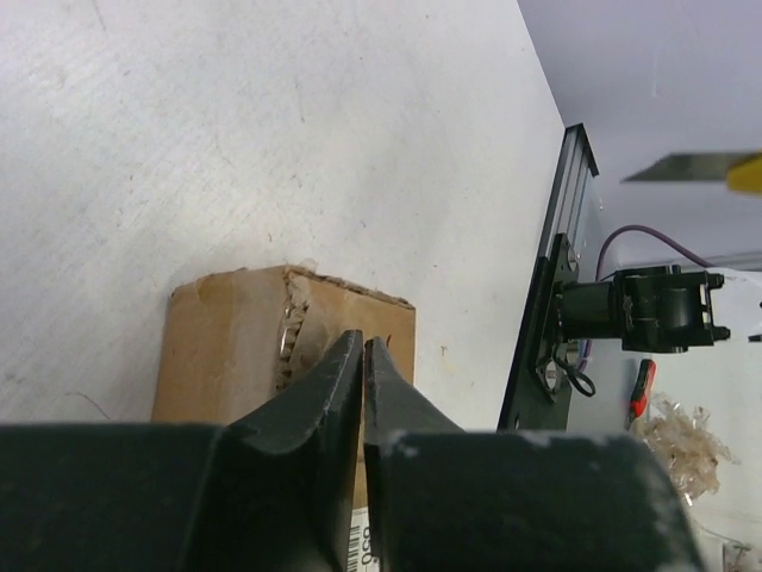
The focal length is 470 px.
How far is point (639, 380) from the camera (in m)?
0.814
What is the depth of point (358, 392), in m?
0.130
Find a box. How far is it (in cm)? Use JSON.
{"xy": [244, 330], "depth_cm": 15.6}
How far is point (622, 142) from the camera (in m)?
0.664
